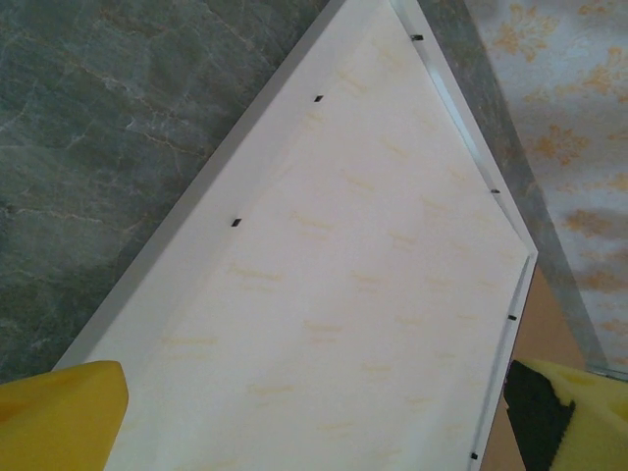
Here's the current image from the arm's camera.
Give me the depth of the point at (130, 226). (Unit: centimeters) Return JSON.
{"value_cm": 16.5}
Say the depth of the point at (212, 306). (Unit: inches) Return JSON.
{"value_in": 6.8}
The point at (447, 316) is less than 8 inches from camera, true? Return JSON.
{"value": false}
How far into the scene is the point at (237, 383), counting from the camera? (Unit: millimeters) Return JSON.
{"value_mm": 183}
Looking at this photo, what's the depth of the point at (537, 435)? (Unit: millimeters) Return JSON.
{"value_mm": 81}
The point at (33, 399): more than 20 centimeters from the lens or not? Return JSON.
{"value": false}
